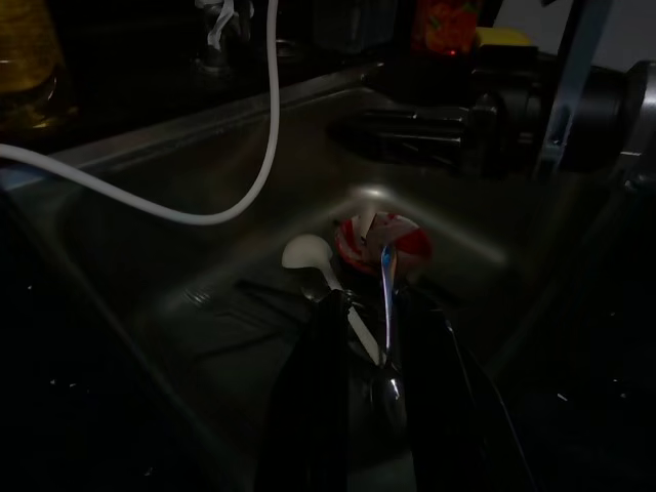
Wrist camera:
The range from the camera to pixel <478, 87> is 21 cm.
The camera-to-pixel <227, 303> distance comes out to 51 cm.
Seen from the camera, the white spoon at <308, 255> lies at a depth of 53 cm.
